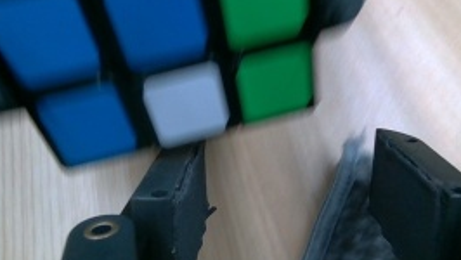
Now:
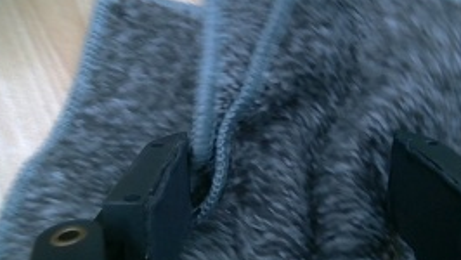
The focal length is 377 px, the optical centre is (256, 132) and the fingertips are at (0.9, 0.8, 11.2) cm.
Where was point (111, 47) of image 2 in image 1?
[347, 233]
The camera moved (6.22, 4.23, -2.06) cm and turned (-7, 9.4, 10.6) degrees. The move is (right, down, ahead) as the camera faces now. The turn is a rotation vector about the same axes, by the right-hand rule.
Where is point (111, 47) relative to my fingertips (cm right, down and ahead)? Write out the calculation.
Same point in image 1: (347, 233)
Lens distortion: small
Without the rotation = (347, 233) rotated by (7, -9.4, -10.6) degrees = (294, 171)
Parallax in x = 294 - 111 = 183 px
Pixels from centre = 294 - 256 = 38 px
Depth = (focal length × move right - pixels from centre × move ahead) / parallax = (377 × 6.22 - 38 × (-2.06)) / 183 = (2344.94 - (-78.28)) / 183 = 2423.22 / 183 = 13.2 cm
Right of the camera = (x - centre x) × depth / focal length = (111 - 256) × 13.2 / 377 = -5.1 cm
Down from the camera = (y - centre y) × depth / focal length = (47 - 132) × 13.2 / 377 = -3.0 cm
From the fingertips = (right, down, depth) - fingertips = (-5.1, -3.0, 13.2) - (0.9, 0.8, 11.2) = (-6.0, -3.8, 2.0) cm
Between the fingers? no
